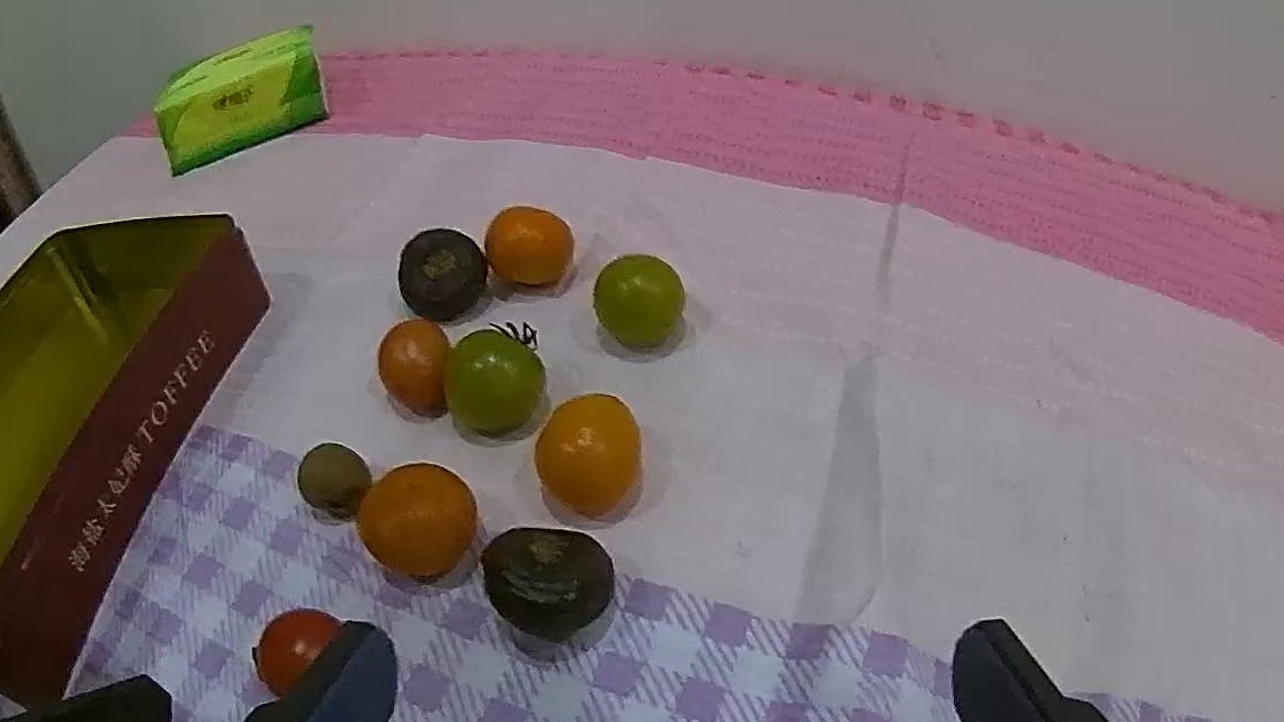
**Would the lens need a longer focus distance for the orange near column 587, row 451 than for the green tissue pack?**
No

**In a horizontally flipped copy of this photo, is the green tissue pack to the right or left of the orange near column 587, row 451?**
Right

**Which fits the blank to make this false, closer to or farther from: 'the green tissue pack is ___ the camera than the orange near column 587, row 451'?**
Closer to

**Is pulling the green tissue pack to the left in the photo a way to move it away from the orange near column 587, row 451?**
Yes

